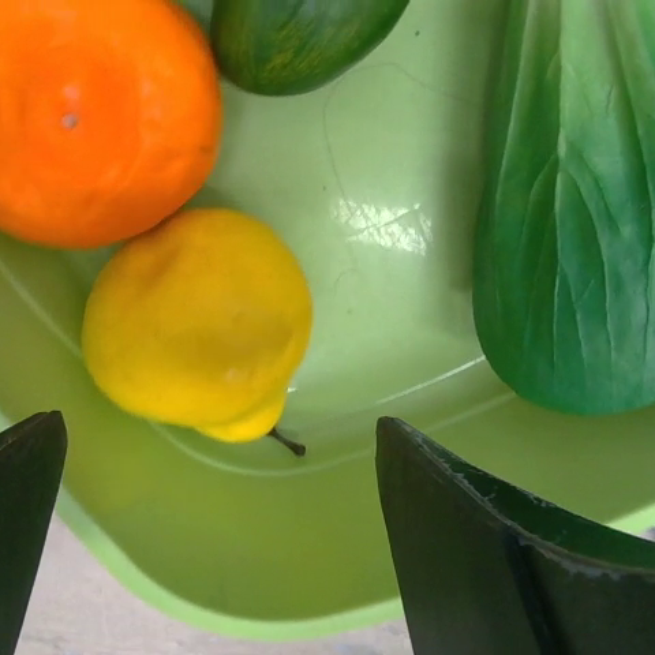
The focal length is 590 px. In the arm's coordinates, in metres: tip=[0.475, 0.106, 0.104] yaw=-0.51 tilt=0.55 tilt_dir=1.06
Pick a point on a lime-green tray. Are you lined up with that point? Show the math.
Lime-green tray: pixel (238, 531)
Going straight down, the gripper lands at: (222, 391)
Gap right in the picture ≈ 0.005 m
Gap up in the picture ≈ -0.062 m
Picture right, in the arm's axes = (cos(yaw), sin(yaw)) = (cos(-0.51), sin(-0.51)) = (0.873, -0.488)
Picture up, in the arm's axes = (-sin(yaw), cos(yaw)) = (0.488, 0.873)
Move = gap right × picture right + gap up × picture up = 0.005 × (0.873, -0.488) + (-0.062) × (0.488, 0.873) = (-0.026, -0.057) m
Target = tip + move = (0.475, 0.106) + (-0.026, -0.057) = (0.449, 0.049) m
Distance to move = √((-0.026)² + (-0.057)²) = 0.063 m
Lined up (within 0.02 m)? 0.063 ≥ 0.02, so no
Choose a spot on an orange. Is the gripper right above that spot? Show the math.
Orange: pixel (68, 88)
Going straight down, the gripper lands at: (222, 391)
Gap right in the picture ≈ -0.039 m
Gap up in the picture ≈ 0.082 m
Picture right, in the arm's axes = (cos(yaw), sin(yaw)) = (cos(-0.51), sin(-0.51)) = (0.873, -0.488)
Picture up, in the arm's axes = (-sin(yaw), cos(yaw)) = (0.488, 0.873)
Move = gap right × picture right + gap up × picture up = -0.039 × (0.873, -0.488) + 0.082 × (0.488, 0.873) = (0.006, 0.091) m
Target = tip + move = (0.475, 0.106) + (0.006, 0.091) = (0.481, 0.197) m
Distance to move = √(0.006² + 0.091²) = 0.091 m
Lined up (within 0.02 m)? 0.091 ≥ 0.02, so no
